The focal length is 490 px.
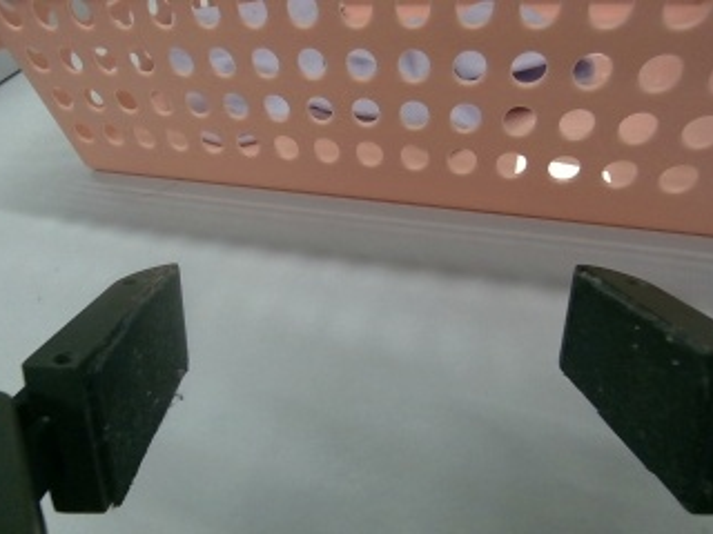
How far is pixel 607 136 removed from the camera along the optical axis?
5.24 inches

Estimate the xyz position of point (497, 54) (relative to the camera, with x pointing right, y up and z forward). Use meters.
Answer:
(0.036, 0.054, 0.124)

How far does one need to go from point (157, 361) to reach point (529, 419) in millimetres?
86

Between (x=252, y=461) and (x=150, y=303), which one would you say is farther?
(x=252, y=461)

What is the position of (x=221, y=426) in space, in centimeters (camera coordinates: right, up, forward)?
(-3.5, -4.1, 12.4)

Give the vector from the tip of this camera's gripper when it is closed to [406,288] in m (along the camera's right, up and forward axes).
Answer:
(0.011, 0.000, 0.036)

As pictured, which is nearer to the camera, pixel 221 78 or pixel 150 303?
pixel 150 303

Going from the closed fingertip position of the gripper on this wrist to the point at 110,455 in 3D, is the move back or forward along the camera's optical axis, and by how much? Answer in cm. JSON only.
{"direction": "back", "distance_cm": 4.6}

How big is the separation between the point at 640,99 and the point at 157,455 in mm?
151

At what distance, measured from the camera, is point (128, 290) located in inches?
3.31

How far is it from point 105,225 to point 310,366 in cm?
10.8

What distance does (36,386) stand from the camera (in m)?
0.06

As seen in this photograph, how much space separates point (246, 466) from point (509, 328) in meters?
0.08

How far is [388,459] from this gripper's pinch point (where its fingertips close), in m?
0.04

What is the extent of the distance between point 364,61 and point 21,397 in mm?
115

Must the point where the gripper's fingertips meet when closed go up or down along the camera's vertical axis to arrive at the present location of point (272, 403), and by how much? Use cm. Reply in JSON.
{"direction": "down", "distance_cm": 3.0}

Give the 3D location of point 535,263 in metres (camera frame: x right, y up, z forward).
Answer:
(0.054, 0.001, 0.150)

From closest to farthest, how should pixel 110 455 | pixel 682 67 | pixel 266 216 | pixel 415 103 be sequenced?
pixel 110 455
pixel 682 67
pixel 415 103
pixel 266 216

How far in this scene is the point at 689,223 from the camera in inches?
5.79

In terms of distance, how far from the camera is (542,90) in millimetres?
128

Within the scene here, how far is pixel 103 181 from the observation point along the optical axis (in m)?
0.20

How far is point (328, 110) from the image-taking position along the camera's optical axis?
0.16m

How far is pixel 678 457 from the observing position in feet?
0.23

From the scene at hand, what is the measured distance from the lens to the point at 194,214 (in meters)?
0.18

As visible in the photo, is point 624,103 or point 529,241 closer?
point 624,103

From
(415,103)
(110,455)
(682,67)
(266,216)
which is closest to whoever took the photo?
(110,455)

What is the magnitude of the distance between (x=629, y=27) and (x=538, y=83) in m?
0.02
